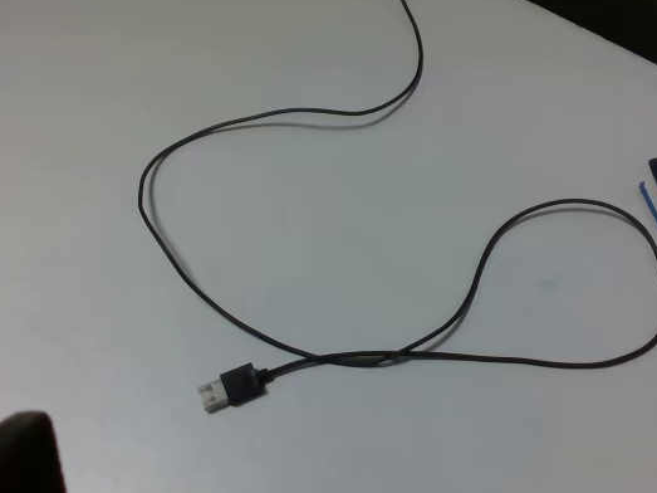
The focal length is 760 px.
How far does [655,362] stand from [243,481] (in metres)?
0.20

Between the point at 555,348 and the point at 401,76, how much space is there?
0.21m

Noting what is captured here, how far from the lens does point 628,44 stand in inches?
20.09

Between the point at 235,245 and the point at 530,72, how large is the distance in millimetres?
224

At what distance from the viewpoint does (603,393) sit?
1.175ft

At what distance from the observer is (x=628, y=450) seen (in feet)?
0.38

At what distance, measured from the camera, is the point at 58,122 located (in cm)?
47.7

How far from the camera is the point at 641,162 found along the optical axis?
1.458 feet

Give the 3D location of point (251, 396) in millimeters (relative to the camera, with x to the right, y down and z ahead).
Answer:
(-36, 71, 358)

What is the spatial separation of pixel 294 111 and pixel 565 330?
0.697 feet

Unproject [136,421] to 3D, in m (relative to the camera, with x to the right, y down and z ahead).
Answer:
(-0.088, 0.081, 0.352)

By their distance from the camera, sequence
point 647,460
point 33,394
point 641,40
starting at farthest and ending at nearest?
1. point 641,40
2. point 33,394
3. point 647,460

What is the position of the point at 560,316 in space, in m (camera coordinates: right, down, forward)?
(0.118, 0.035, 0.383)

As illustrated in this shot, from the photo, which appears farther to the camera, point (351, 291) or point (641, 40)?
point (641, 40)

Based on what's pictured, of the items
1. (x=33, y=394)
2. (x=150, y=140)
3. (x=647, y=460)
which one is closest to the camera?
(x=647, y=460)

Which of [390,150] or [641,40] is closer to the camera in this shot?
[390,150]

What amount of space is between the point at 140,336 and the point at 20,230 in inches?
4.02

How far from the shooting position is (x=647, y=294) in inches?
15.35

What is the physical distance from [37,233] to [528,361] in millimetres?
271

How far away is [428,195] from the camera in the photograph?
43.4cm

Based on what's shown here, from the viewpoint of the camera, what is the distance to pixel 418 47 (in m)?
0.51

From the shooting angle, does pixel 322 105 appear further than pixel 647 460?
Yes

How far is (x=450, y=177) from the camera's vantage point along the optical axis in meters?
0.44
